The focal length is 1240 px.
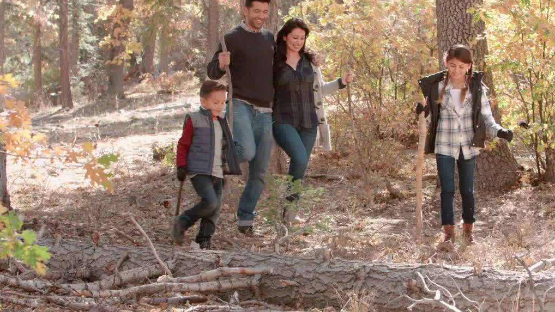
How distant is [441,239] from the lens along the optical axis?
37.2ft

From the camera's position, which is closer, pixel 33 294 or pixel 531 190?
pixel 33 294

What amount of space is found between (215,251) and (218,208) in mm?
1548

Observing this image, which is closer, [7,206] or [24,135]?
[24,135]

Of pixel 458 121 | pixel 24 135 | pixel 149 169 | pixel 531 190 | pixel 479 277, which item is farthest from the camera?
pixel 149 169

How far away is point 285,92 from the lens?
11.1 metres

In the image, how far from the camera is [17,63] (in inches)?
2422

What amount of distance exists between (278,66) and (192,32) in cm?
4578

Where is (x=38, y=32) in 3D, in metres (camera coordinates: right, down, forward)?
(-10.41, -5.40, 54.37)

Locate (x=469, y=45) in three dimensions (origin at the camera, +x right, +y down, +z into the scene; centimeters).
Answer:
(238, -137, 1533)

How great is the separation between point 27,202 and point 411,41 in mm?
6325

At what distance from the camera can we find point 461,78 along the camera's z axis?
10528mm

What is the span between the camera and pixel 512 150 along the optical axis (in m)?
20.7

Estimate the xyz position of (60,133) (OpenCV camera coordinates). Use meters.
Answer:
(-5.05, -0.52, 28.97)

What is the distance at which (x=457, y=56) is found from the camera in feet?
33.5

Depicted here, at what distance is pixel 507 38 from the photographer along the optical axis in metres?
14.2

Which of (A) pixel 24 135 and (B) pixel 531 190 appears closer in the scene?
(A) pixel 24 135

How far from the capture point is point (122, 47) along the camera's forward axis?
48.7m

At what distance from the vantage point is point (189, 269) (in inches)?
333

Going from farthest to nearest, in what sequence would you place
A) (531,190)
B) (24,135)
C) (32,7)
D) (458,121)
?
(32,7)
(531,190)
(458,121)
(24,135)

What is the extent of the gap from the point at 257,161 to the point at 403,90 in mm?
8616

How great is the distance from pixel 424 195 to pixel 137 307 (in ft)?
28.4

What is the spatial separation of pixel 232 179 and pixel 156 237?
2.77m
